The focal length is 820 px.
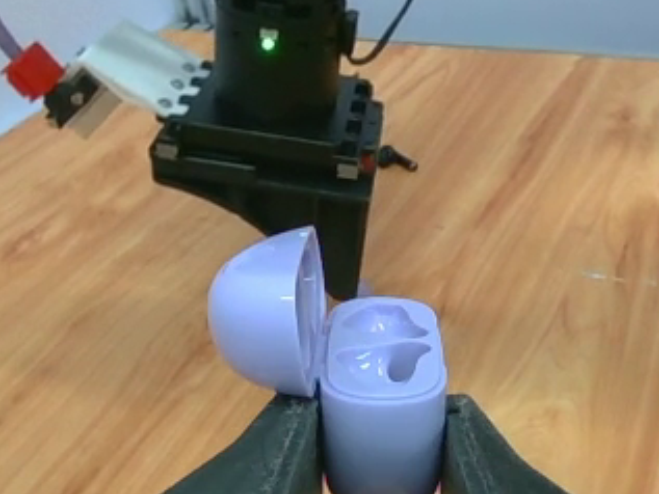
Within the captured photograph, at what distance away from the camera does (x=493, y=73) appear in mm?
682

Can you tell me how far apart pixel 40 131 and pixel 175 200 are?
0.679ft

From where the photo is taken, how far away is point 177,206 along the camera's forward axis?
585mm

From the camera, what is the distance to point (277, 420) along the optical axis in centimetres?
12.1

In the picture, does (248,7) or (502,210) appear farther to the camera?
(502,210)

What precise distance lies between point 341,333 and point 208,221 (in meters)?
0.431

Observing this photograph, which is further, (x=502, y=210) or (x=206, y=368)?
(x=502, y=210)

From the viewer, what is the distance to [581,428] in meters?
0.361

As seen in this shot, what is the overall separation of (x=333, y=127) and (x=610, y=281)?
7.25 inches

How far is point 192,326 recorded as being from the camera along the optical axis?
46.9 centimetres

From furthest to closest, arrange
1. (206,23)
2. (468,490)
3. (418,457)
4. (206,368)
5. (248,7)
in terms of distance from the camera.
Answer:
1. (206,23)
2. (206,368)
3. (248,7)
4. (418,457)
5. (468,490)

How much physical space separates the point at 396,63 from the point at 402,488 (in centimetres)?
63.9

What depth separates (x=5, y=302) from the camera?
1.712 ft

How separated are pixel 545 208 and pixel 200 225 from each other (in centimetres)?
22.9

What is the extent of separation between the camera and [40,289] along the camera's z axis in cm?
52.7

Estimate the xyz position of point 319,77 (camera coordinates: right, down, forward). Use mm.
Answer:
(-4, -73, 360)

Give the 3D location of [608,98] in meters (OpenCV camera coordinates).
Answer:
(0.213, -0.113, 0.615)

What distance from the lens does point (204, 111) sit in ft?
1.206

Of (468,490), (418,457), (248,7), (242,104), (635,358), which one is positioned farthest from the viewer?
(635,358)

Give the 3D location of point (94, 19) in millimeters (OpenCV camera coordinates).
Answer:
(-235, -227, 849)

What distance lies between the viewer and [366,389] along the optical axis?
122mm

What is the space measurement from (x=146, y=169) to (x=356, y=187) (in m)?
0.307

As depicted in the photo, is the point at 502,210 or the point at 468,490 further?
the point at 502,210
